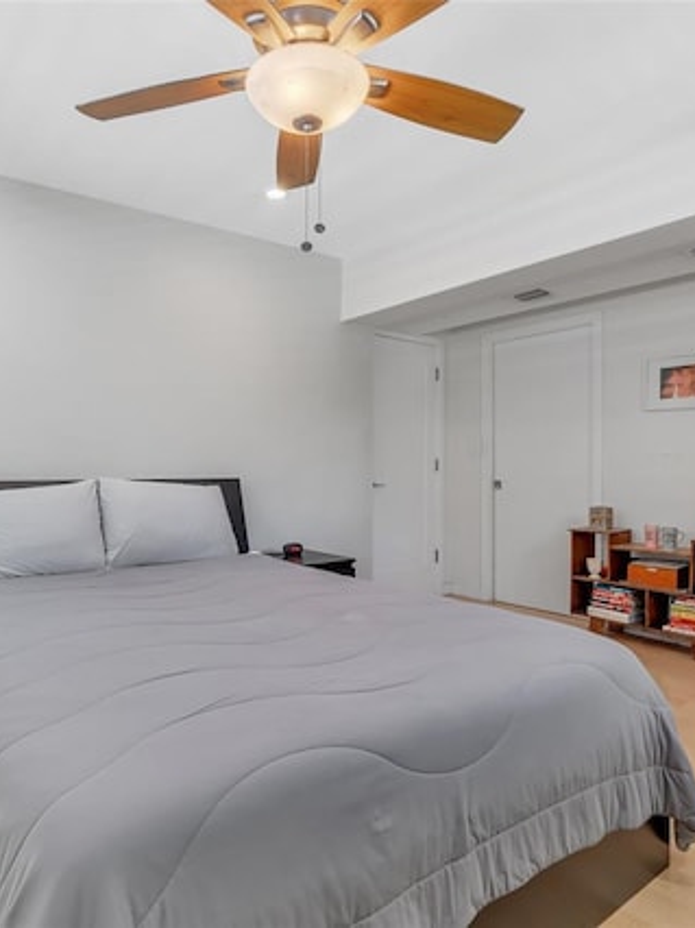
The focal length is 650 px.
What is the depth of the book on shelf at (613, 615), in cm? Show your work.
Opposite edges: (586, 613), (641, 619)
Physical span ≈ 34.6 cm
Apparent span = √((641 − 586)² + (619 − 613)²) = 55 px
Depth = focal length × physical span ÷ apparent span = 650 × 34.6 ÷ 55 = 408.9 cm
